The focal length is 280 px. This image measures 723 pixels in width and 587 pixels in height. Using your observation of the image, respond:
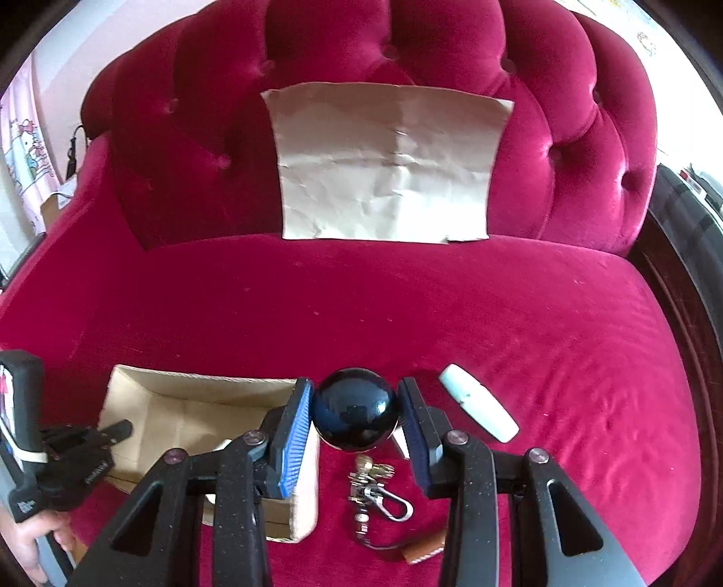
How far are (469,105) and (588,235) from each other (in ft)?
1.09

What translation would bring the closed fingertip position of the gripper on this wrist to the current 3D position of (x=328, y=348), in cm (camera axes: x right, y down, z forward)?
(-3.3, -0.3, 15.8)

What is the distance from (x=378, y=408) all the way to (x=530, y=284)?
1.054 feet

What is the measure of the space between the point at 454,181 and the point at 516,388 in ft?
0.94

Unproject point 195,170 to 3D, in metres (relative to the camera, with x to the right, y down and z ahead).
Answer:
(-0.281, -0.250, 0.372)

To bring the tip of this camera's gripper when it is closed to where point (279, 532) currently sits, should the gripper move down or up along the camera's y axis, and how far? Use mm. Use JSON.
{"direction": "down", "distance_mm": 124}

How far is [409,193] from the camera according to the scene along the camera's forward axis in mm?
368

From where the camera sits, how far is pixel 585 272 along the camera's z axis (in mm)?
329

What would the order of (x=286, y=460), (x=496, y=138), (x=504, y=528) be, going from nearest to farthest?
(x=286, y=460) < (x=504, y=528) < (x=496, y=138)

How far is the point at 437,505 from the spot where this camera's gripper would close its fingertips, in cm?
15.4

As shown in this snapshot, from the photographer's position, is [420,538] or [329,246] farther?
[329,246]

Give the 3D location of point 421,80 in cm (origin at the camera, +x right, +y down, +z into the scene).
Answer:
(8.6, -32.1, 27.1)

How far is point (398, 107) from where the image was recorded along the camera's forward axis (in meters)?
0.26

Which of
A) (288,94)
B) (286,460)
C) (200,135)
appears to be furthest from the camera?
(200,135)

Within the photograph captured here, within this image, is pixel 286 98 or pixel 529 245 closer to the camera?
pixel 286 98

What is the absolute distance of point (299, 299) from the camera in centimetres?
33.1

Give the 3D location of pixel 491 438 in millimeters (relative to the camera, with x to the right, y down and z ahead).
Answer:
(122, 112, 218)

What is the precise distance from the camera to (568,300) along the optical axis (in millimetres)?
299

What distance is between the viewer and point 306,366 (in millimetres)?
277

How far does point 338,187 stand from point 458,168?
0.18 meters

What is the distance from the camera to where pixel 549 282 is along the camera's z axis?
0.32 m

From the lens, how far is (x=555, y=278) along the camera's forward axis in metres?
0.32

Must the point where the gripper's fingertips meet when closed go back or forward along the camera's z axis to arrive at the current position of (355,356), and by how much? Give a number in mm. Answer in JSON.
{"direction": "forward", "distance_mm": 151}

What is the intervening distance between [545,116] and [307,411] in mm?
475

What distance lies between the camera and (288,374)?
0.27 meters

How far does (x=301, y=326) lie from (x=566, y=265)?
15.71 inches

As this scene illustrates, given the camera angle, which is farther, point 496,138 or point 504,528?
point 496,138
